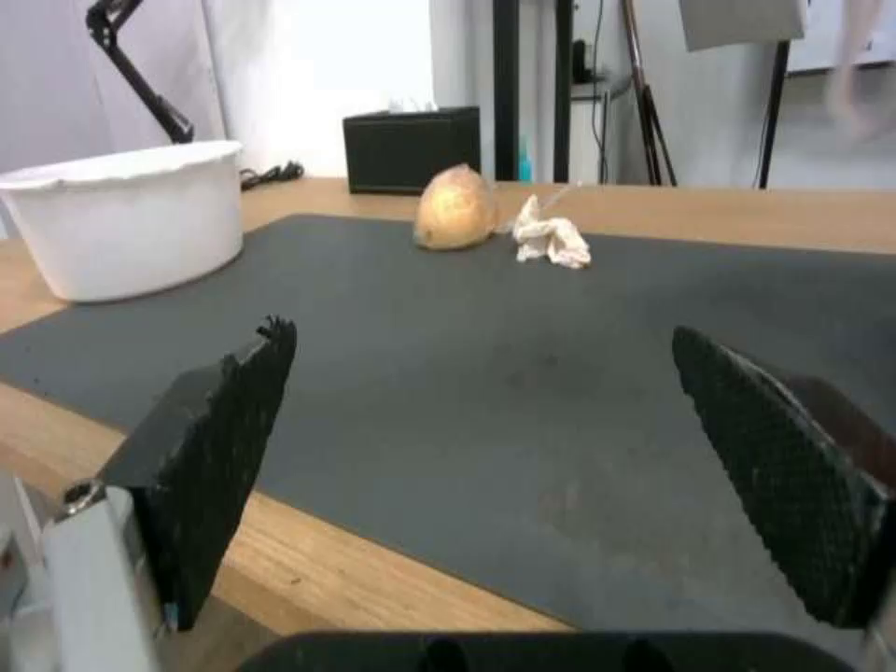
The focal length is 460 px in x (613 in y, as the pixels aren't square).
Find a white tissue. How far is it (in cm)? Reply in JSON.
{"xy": [550, 240], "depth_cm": 45.6}
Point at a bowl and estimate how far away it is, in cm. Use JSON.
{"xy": [127, 215], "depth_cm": 41.6}
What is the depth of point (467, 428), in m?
0.258
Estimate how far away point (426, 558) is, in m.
0.194
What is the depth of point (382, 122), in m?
0.729
